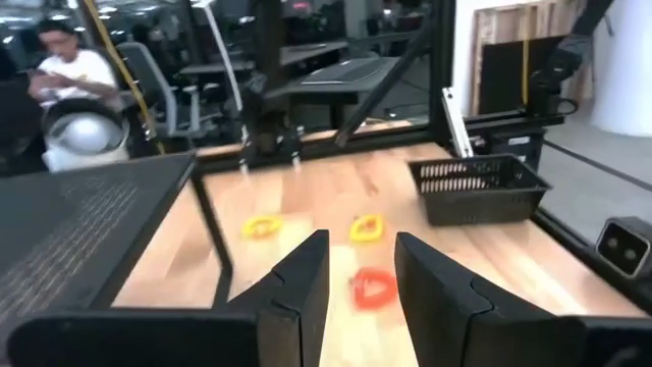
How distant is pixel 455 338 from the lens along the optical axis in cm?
6.5

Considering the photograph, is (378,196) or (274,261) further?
(378,196)

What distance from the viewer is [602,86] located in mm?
2679

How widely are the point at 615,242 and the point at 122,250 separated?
1.357 feet

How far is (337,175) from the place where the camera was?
607 mm

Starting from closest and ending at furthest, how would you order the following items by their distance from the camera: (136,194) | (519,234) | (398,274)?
(398,274), (136,194), (519,234)

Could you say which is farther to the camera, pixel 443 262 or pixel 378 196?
pixel 378 196

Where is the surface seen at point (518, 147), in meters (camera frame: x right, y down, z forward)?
(0.415, -0.086, 0.718)

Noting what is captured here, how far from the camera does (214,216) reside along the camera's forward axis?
347 millimetres

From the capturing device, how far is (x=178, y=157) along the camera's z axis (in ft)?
1.028

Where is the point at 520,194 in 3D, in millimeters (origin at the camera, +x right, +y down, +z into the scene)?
(231, 9, 396)

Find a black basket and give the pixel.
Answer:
[479, 189]

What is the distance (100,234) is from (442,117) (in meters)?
0.628

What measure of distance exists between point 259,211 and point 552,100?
654mm

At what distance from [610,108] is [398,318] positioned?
10.873 feet

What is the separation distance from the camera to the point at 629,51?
8.050 ft

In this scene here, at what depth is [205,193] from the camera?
13.06 inches

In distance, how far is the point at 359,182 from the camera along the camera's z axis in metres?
0.572
